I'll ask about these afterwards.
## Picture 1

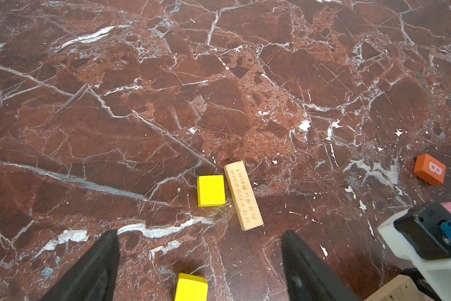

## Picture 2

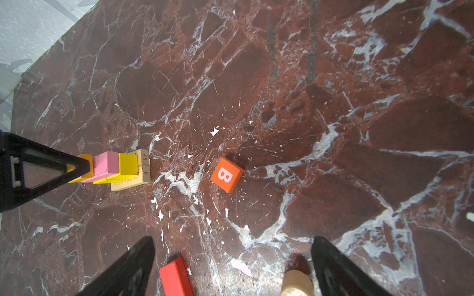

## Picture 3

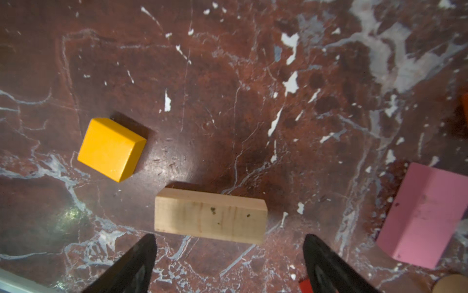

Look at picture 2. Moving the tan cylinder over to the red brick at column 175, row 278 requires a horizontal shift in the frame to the left.
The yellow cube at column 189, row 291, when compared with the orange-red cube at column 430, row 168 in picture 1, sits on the left.
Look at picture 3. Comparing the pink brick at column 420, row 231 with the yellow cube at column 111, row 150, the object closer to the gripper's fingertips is the yellow cube.
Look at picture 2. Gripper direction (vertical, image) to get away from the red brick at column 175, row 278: up.
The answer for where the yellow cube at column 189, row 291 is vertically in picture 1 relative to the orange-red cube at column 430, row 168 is down.
